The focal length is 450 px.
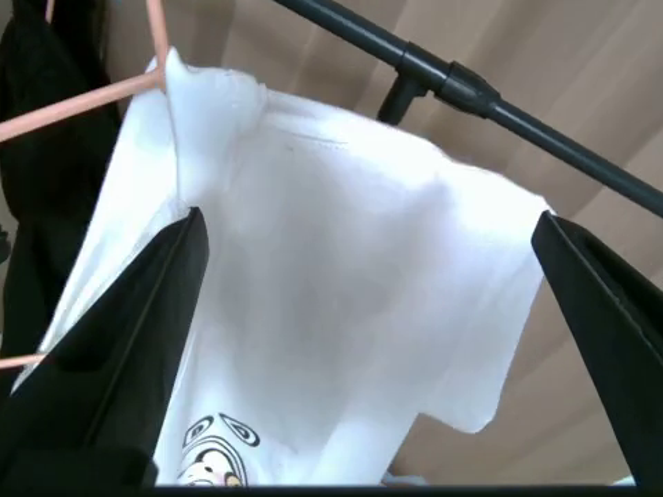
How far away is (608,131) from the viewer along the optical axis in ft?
1.969

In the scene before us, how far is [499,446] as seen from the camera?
1098 millimetres

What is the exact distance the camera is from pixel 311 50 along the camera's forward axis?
62.6cm

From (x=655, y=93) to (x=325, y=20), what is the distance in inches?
18.42

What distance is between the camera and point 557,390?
92.6 cm

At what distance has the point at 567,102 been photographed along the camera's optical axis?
59.2 centimetres

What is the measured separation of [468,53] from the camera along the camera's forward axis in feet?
1.928

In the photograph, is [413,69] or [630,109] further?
[630,109]

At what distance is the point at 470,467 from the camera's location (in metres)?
1.192

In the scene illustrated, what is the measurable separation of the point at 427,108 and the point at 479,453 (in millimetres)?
919

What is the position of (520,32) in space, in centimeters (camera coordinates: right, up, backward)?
(24.1, 27.7, -56.0)

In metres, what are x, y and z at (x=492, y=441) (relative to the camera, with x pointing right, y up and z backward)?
(0.401, -0.480, -1.094)

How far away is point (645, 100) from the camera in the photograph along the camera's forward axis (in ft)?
1.853

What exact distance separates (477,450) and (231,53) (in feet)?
3.539

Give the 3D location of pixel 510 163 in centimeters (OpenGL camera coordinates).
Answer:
(26.7, 12.7, -65.9)

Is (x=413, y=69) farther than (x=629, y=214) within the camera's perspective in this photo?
No

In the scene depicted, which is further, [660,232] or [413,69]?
[660,232]

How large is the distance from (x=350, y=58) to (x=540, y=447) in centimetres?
99.3

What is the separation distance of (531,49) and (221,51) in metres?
0.431

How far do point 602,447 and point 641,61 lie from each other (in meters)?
0.867

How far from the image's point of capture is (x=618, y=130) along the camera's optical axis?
59.6 cm
